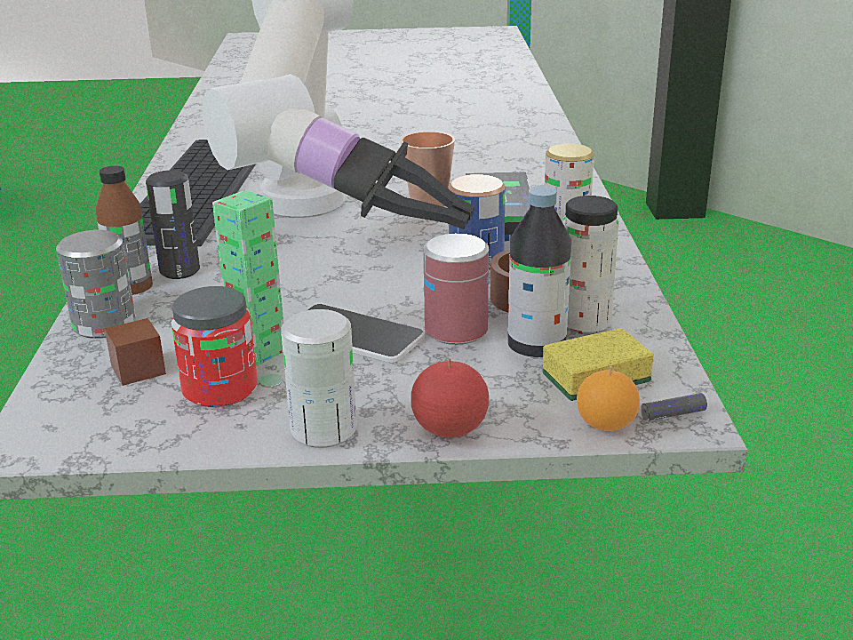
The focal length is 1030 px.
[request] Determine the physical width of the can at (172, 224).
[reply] 5.1 cm.
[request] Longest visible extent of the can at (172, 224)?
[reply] 14.0 cm.
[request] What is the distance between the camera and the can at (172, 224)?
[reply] 130.3 cm.
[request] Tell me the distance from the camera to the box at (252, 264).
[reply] 108.9 cm.
